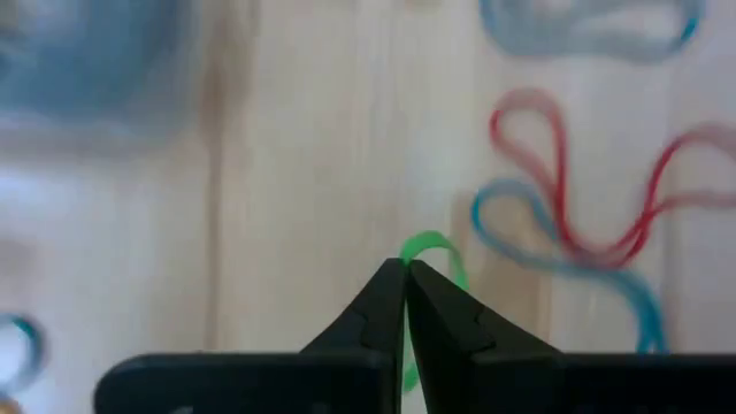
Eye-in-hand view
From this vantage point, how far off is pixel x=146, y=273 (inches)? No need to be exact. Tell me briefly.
Measured from the camera, pixel x=146, y=273 is 6 in away.
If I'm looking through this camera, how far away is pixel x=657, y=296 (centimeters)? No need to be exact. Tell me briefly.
The range from the camera to pixel x=657, y=296 is 15 cm.
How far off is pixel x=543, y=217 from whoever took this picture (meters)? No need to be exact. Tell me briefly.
Pixel x=543, y=217 appears at a camera distance of 0.16 m.
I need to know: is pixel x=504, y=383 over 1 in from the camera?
Yes
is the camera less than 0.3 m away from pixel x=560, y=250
Yes
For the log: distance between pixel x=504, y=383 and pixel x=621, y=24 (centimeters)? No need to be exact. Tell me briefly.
Straight-line distance, pixel x=504, y=383 to pixel x=621, y=24: 17 cm.
